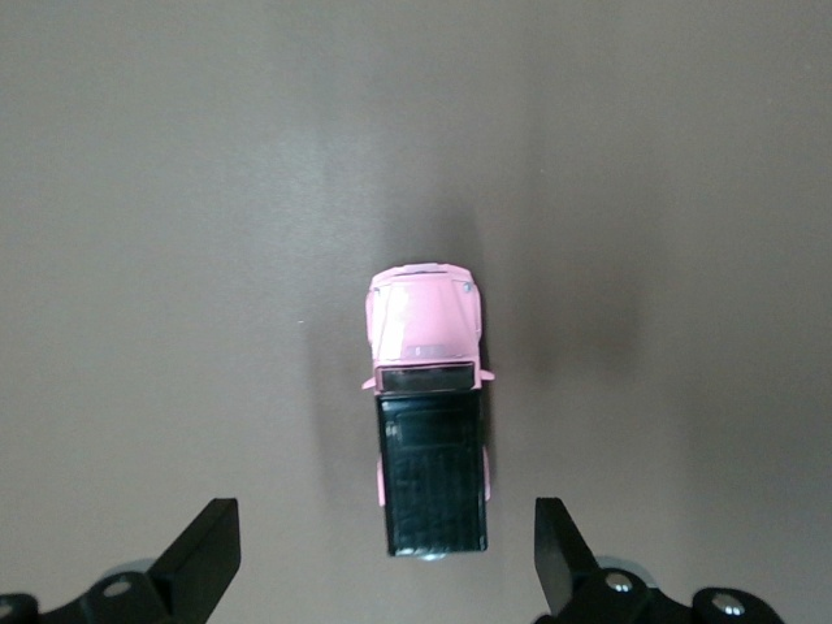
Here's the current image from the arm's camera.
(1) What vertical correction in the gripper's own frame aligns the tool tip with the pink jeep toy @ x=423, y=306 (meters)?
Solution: Move 0.062 meters up.
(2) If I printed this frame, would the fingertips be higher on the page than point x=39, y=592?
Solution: Yes.
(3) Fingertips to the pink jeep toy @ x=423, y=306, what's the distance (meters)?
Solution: It measures 0.085 meters.
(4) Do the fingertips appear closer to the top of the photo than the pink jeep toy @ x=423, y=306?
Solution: No.
